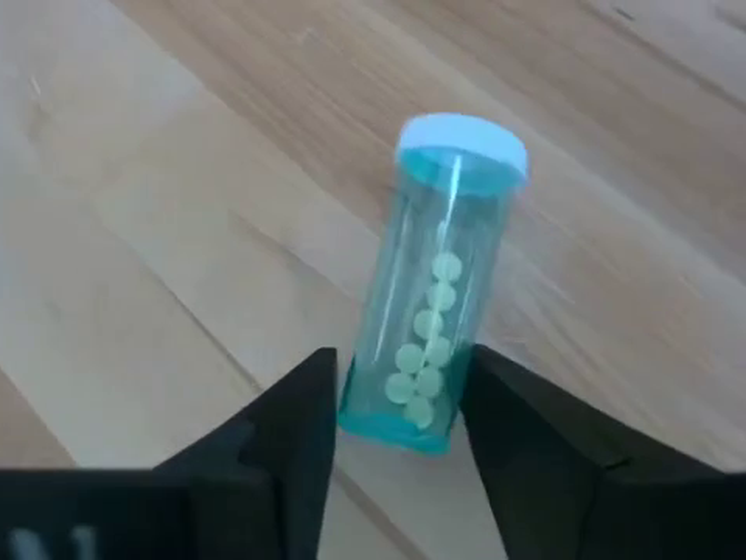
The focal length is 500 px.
- Quick check: width of the bottle @ [460, 154]? Tell me briefly.
- 0.024 m
- Measure longest side of the bottle @ [460, 154]. Tell me briefly.
- around 0.069 m
